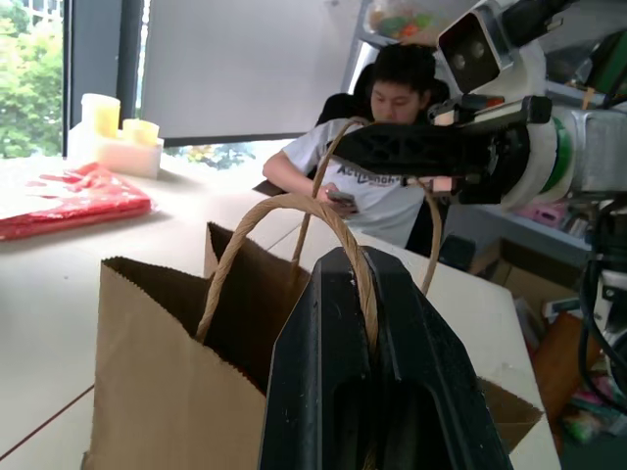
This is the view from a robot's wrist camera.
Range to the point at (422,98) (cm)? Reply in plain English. From where the picture was taken, the point at (422,98) is about 106.6 centimetres away.
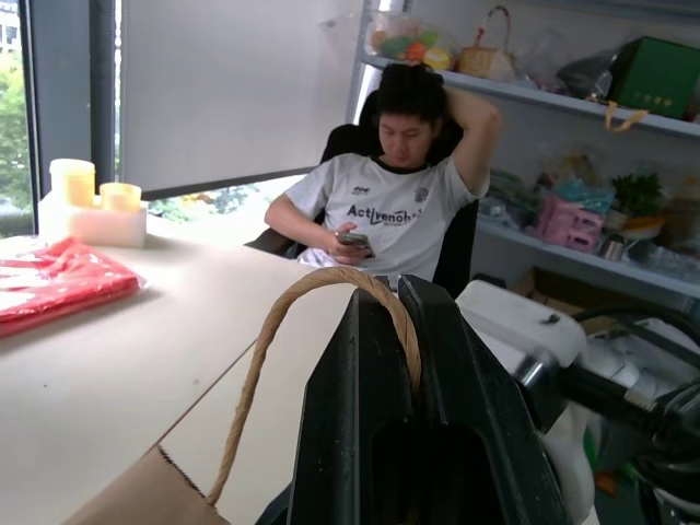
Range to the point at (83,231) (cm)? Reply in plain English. From where the picture was taken, the point at (83,231) is about 63.4 centimetres away.
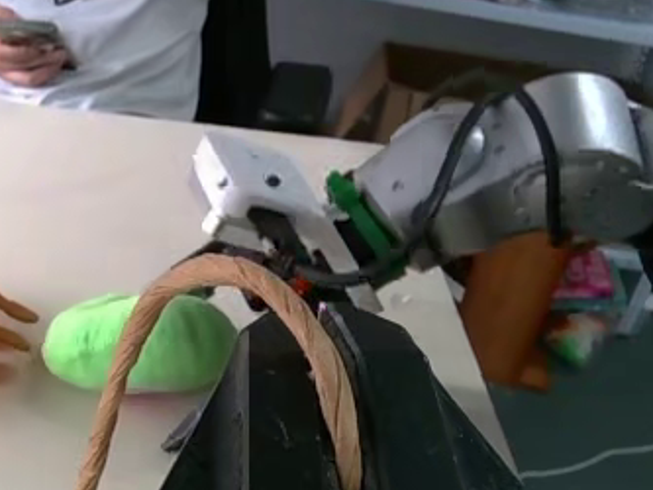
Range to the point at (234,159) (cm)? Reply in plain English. From where the picture was taken, the point at (234,159) is about 33.5 centimetres away.
